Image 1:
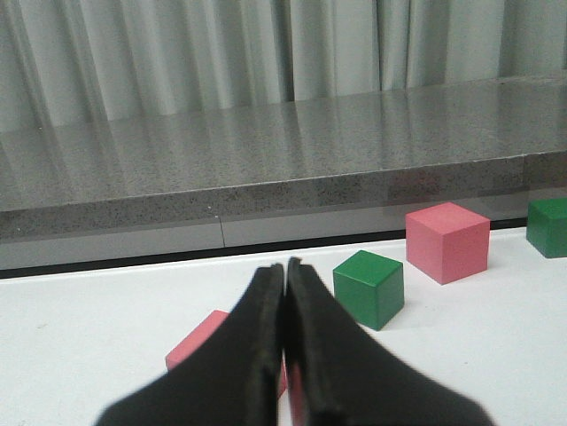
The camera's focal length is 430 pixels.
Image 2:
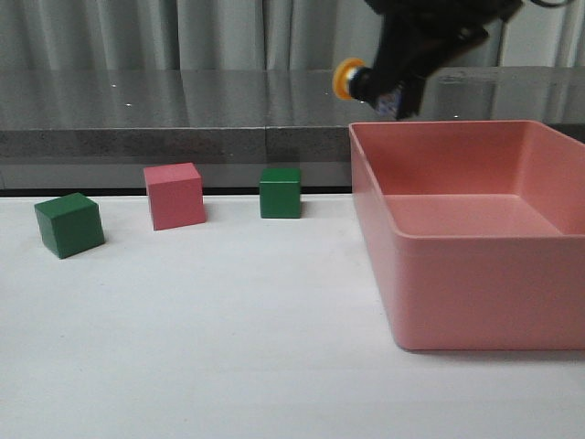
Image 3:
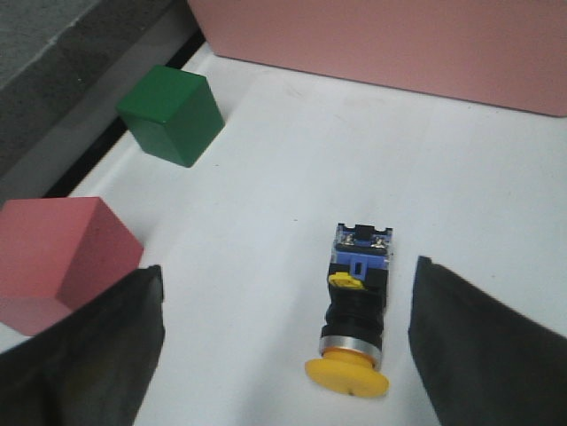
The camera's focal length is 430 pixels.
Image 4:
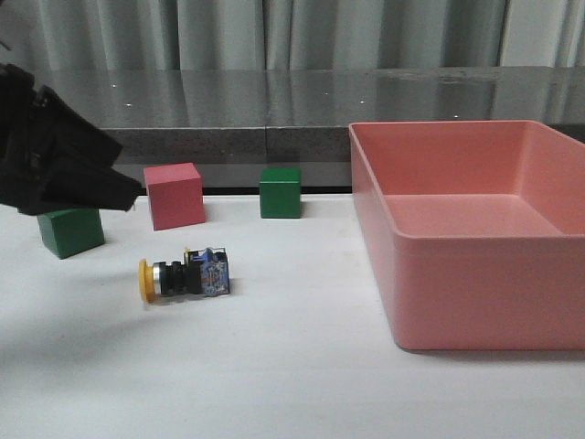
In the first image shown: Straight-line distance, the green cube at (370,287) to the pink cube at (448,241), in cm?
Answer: 10.8
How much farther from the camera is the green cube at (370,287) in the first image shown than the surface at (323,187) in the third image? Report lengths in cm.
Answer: 9.7
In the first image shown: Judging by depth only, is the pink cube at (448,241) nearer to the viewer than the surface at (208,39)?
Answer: Yep.
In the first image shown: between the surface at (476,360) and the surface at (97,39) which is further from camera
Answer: surface at (97,39)
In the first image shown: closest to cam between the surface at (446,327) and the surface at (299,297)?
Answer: surface at (299,297)
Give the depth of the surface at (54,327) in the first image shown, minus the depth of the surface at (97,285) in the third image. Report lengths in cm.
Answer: 22.7
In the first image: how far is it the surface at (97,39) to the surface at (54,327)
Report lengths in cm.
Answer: 85.2
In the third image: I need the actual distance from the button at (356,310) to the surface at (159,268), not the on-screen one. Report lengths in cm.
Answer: 12.2
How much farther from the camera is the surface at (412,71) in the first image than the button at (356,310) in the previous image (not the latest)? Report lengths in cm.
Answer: 91.4
